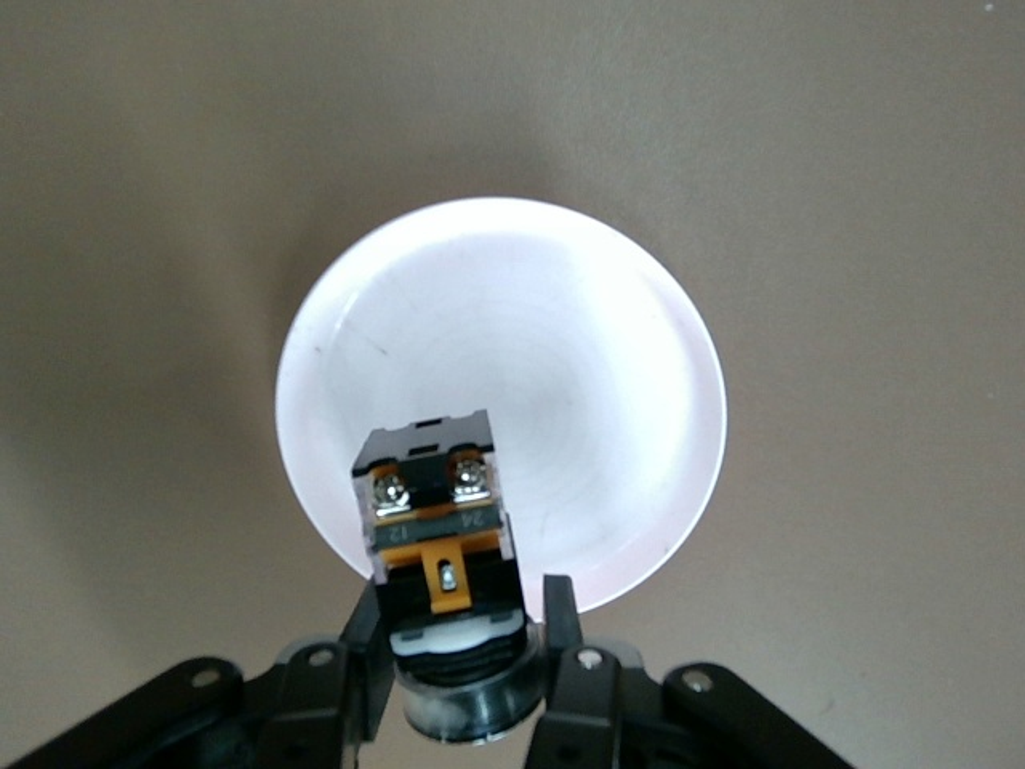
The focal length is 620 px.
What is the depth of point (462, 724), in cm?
12.8
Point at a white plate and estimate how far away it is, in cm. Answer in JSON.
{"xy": [521, 311], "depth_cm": 25.2}
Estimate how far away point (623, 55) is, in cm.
22.9
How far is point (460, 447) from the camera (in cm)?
12.9
